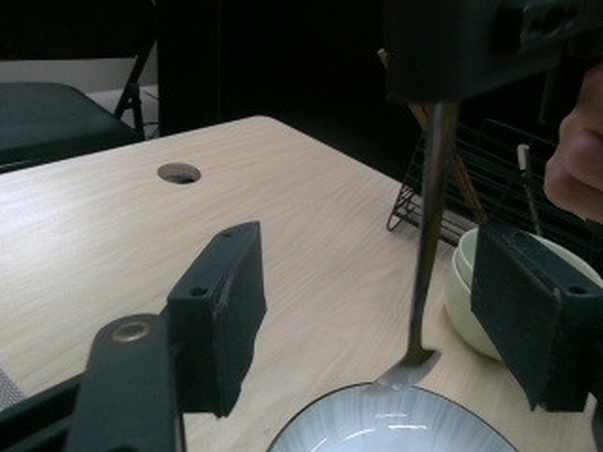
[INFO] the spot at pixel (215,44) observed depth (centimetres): 144
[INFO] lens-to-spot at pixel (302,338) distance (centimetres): 33
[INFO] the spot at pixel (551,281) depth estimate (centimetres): 7
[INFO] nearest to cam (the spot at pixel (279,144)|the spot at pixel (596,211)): spot at pixel (596,211)
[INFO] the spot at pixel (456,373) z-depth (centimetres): 33
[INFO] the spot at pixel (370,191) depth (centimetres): 56
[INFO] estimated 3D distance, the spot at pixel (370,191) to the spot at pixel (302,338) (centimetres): 29
